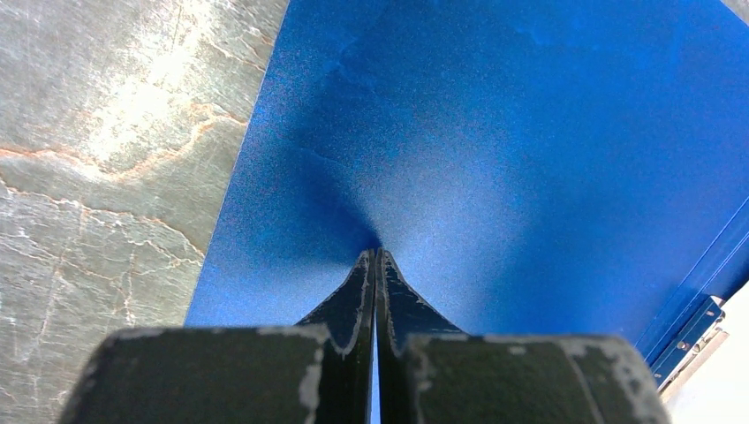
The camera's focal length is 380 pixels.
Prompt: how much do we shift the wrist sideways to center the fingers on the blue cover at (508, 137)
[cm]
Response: 5.1 to the right

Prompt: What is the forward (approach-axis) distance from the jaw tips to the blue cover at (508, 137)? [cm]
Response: 3.4

